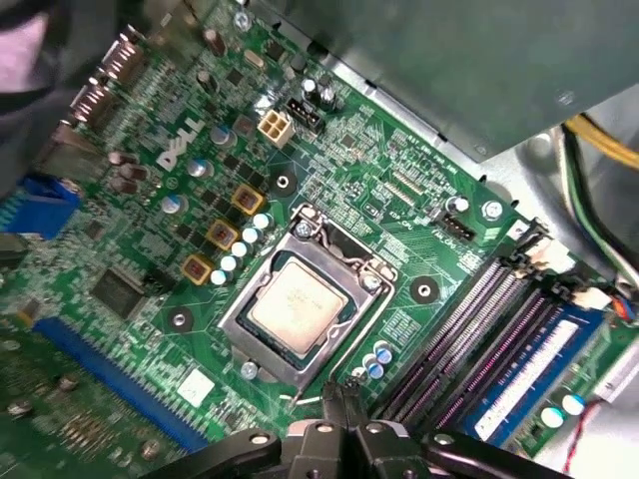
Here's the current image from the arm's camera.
1. Which is at a greater distance from the camera, the spot at pixel 346,394 or the spot at pixel 431,28?
the spot at pixel 346,394
2. Report the depth value at the spot at pixel 582,217.
0.156 meters
3. Need depth of the spot at pixel 551,278 from the camera.
0.154 meters
4. At what distance from the camera does the spot at pixel 30,256 appear?
0.176 meters
5. distance from camera to the spot at pixel 219,323?
0.168 meters
6. What depth would a depth sensor at the camera report for the spot at pixel 579,444?
0.171 meters
